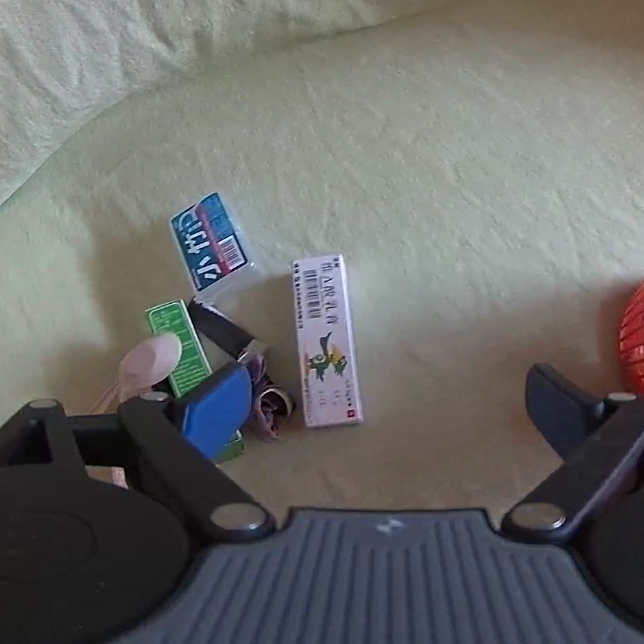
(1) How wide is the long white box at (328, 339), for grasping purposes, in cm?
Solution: 4.0 cm
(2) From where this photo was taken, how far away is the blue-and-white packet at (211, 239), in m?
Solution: 0.397 m
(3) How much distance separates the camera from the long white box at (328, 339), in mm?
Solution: 361 mm
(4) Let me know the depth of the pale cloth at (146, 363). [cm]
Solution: 32.3 cm
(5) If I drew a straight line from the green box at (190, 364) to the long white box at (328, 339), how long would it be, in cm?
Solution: 10.1 cm
